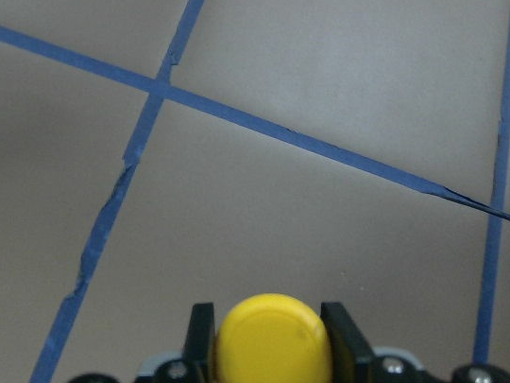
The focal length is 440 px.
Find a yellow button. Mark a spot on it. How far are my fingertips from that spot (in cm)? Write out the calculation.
Where the fingertips would meet: at (268, 332), depth ≈ 16.0 cm
Yellow button: at (274, 355), depth ≈ 13.6 cm
Ahead = object depth - fingertip depth = 13.6 - 16.0 = -2.4 cm
Right of the fingertips ≈ 0.0 cm
Down from the fingertips ≈ -0.2 cm
Distance = sqrt(ahead^2 + right^2 + down^2) = sqrt((-2.4)^2 + 0.0^2 + (-0.2)^2) = 2.4 cm
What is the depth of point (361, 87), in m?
0.31
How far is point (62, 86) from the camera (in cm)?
26.8
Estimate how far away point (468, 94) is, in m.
0.32
